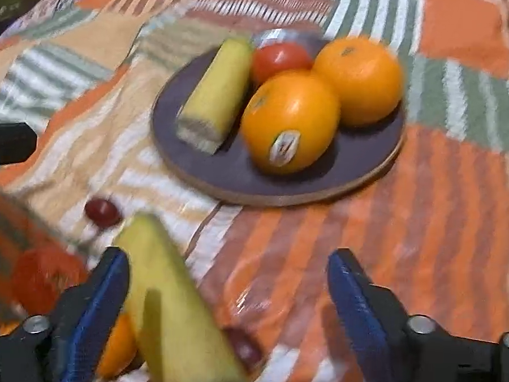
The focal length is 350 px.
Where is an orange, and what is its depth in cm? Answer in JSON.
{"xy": [291, 119], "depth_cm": 18.9}
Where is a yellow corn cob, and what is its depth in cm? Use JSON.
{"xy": [197, 374], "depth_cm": 11.5}
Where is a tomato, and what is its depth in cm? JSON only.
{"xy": [272, 60], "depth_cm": 24.8}
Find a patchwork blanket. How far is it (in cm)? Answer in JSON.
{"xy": [495, 226], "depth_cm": 16.6}
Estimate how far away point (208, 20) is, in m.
0.391
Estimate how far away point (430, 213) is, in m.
0.180
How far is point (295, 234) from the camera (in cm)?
18.6
